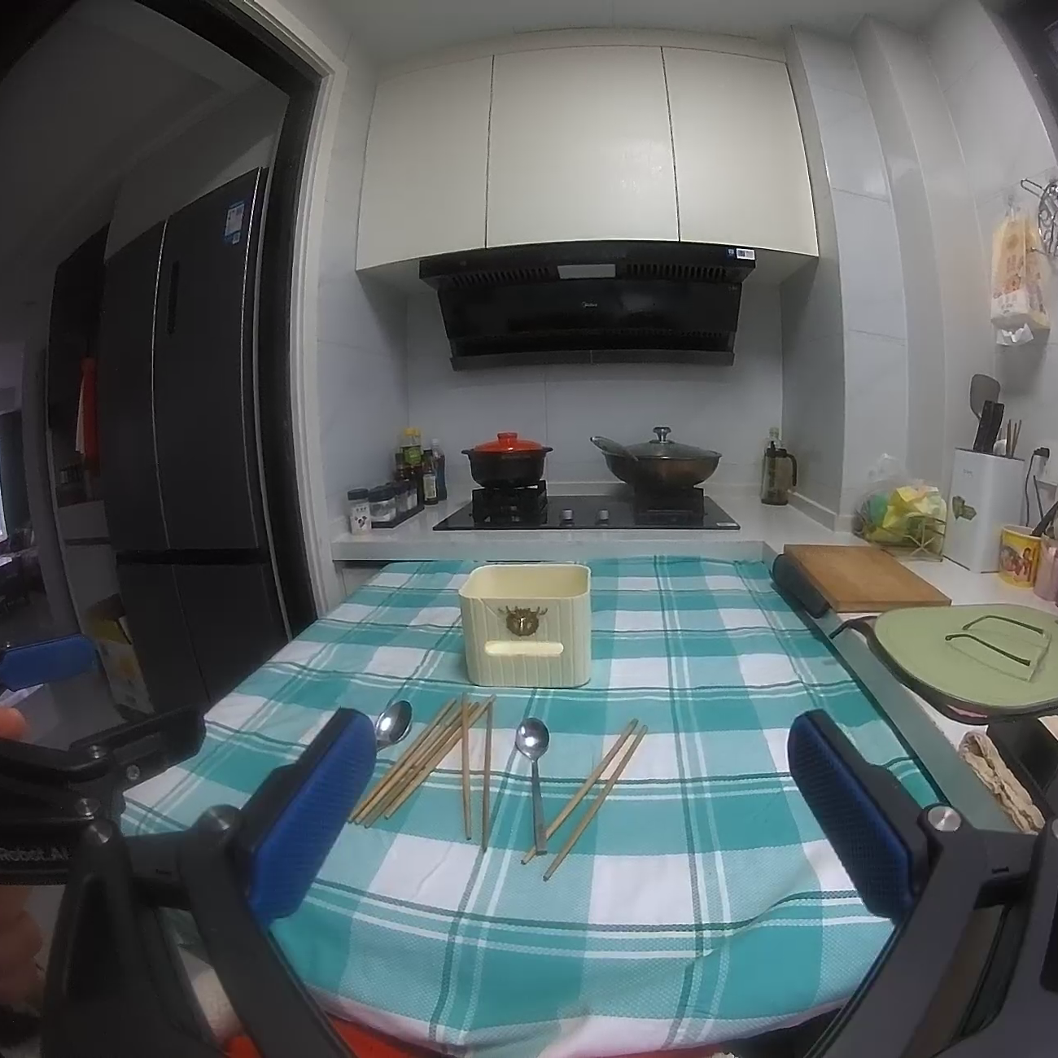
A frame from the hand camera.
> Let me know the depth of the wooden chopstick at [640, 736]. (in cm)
~51.7 cm
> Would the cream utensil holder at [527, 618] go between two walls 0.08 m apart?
No
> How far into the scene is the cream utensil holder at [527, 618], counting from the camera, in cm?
~58.8 cm
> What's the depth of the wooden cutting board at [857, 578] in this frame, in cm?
~74.1 cm
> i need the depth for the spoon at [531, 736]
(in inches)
~19.6 in
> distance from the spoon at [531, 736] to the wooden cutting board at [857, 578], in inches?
~23.1 in
